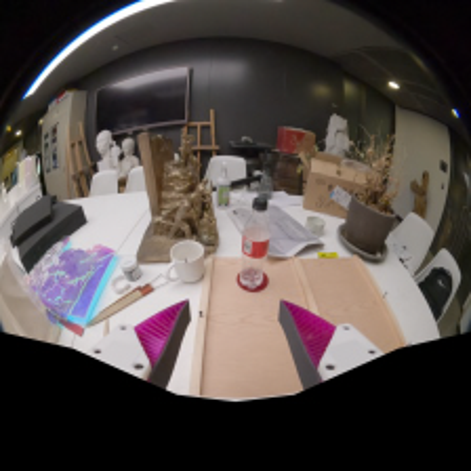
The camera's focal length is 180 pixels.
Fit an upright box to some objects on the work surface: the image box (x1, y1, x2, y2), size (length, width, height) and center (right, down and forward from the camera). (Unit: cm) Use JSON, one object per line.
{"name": "white mug", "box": [166, 240, 204, 282], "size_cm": [10.6, 9.7, 8.8], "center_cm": [-13.8, 7.9, 49.1]}

